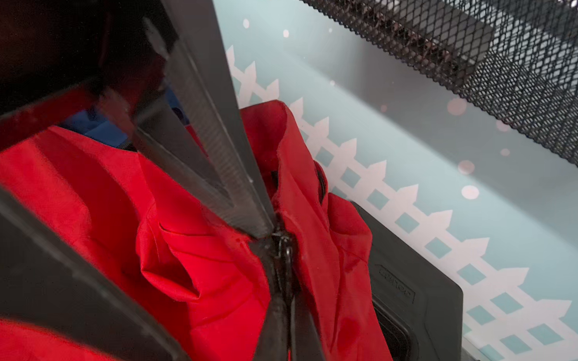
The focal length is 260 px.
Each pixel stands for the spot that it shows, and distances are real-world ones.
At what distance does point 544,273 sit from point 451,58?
1.230 feet

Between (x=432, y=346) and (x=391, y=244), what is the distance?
0.15 m

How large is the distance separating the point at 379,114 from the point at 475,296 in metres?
0.34

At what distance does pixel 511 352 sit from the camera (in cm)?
46.0

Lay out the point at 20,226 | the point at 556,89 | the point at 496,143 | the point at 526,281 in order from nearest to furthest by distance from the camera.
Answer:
the point at 20,226
the point at 556,89
the point at 496,143
the point at 526,281

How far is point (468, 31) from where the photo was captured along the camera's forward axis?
181 millimetres

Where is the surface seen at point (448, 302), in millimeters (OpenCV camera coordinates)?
(252, 178, 421)

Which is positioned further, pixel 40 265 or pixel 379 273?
pixel 379 273

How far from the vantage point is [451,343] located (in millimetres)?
375

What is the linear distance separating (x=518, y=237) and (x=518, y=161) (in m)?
0.11

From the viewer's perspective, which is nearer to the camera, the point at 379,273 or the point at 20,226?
the point at 20,226

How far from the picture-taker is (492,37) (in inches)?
6.97

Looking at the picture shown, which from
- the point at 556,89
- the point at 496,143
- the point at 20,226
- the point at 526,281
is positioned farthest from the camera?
the point at 526,281

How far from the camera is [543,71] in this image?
17.4 cm

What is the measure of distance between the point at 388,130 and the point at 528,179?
19.1 cm

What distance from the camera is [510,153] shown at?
348mm

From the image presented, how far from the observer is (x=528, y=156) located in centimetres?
33.9

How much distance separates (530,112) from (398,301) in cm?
29.4

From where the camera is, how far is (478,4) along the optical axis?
17.3 cm

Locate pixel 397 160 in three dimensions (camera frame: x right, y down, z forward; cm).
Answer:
(18.2, -3.3, 43.6)

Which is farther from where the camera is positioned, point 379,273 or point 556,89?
point 379,273

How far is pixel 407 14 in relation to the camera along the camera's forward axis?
19.5cm

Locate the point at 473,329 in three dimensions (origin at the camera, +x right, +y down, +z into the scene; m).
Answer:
(0.332, 0.249, 0.482)
